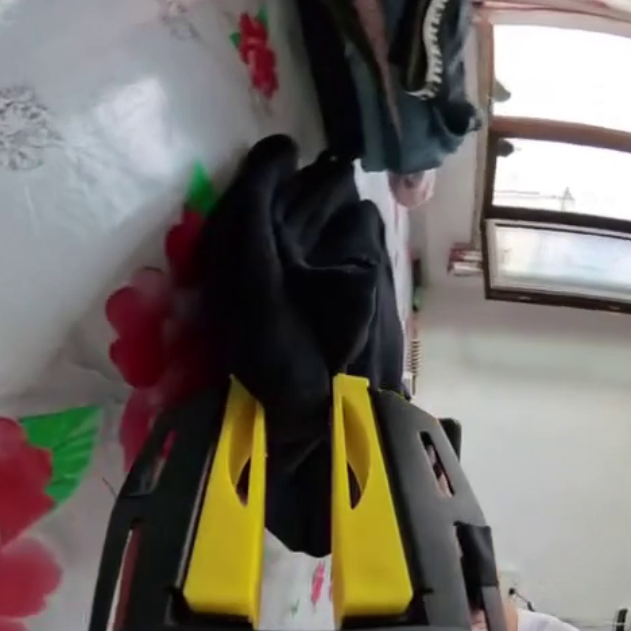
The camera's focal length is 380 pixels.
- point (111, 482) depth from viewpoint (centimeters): 13.5
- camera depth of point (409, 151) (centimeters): 36.3
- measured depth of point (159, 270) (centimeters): 17.2
